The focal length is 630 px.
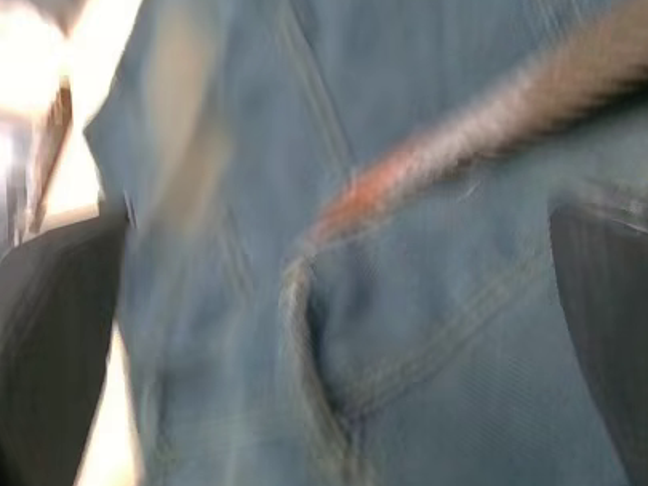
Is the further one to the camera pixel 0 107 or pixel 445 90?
pixel 0 107

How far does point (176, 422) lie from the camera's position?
0.30 meters

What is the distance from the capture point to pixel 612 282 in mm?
82

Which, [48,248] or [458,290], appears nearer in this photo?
[48,248]

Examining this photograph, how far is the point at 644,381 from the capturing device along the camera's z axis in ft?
0.25

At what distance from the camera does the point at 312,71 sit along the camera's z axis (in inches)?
9.90

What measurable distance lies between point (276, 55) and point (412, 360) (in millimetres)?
157

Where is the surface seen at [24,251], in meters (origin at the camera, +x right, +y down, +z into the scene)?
(-0.035, 0.001, 0.073)

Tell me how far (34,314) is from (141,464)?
0.27 m

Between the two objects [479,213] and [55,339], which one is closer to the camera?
[55,339]

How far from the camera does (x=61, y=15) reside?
714mm

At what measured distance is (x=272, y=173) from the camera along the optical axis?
0.880ft

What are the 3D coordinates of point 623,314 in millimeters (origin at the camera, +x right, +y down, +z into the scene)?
(37, 9, 79)

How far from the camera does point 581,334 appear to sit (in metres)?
0.09

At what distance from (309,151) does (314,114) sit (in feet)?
0.05

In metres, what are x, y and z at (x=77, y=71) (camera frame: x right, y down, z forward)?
(-0.271, -0.189, 0.674)

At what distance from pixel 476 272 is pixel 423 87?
0.221ft

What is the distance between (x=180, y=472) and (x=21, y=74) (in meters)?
0.62

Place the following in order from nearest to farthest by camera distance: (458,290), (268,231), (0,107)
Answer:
(458,290)
(268,231)
(0,107)

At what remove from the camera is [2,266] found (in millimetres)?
72

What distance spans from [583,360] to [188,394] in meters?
0.24

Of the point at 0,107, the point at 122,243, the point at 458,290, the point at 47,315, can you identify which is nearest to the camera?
the point at 47,315

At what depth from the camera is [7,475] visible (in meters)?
0.06
